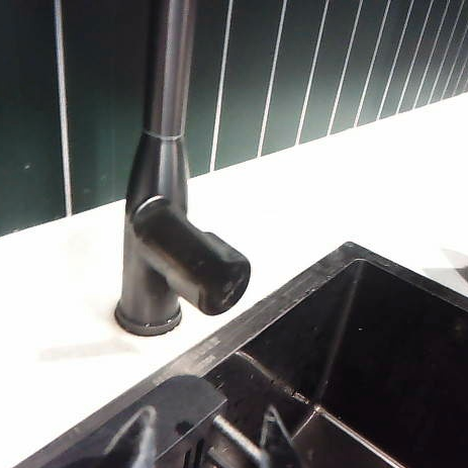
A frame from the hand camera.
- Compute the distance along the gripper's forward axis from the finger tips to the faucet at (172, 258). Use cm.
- The approach-axis offset between the TCP and the faucet at (172, 258) is 16.2 cm.
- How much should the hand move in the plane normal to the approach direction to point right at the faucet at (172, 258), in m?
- The sideways and vertical offset from the gripper's axis to the faucet at (172, 258) is 0.040 m left and 0.056 m down.
